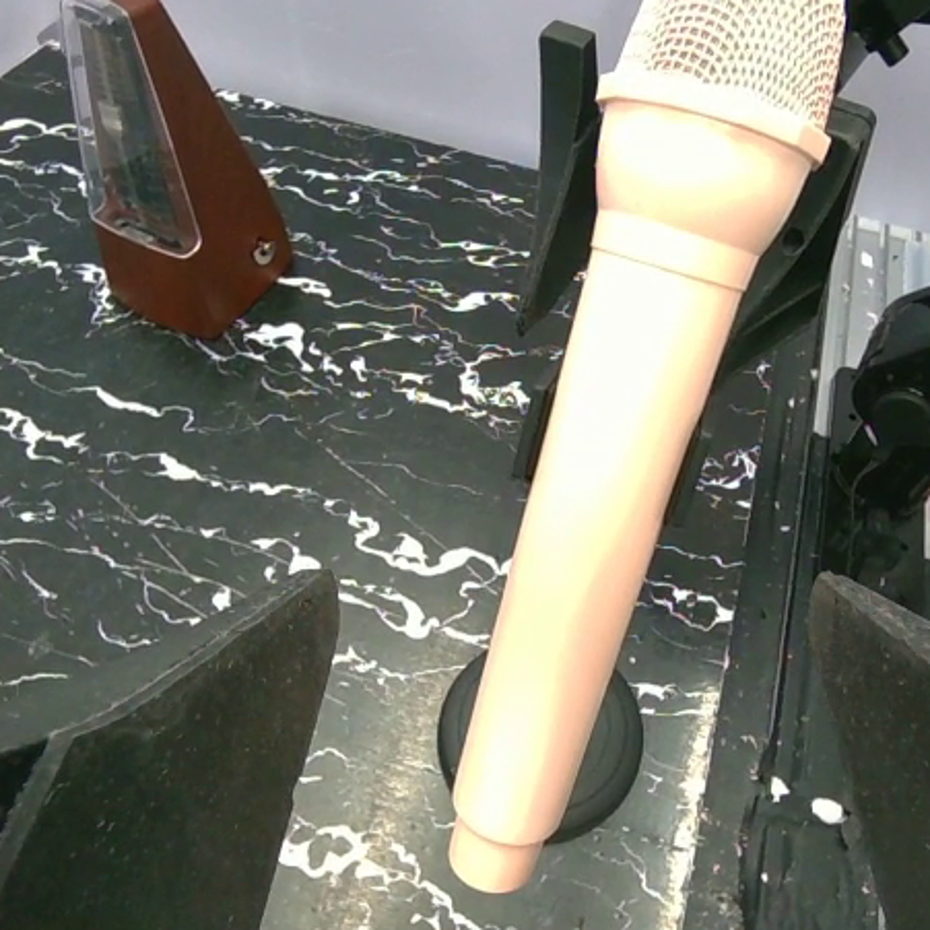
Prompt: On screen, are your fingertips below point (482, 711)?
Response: No.

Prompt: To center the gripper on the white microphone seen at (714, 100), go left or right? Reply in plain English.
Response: The side of the gripper that the white microphone seen at (714, 100) is on is the right.

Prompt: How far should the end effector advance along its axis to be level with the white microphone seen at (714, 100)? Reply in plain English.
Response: The fingertips would draw level with the white microphone seen at (714, 100) after a forward move of 2.8 inches.

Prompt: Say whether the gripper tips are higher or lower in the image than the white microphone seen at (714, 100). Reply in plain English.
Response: The gripper tips are lower in the image.

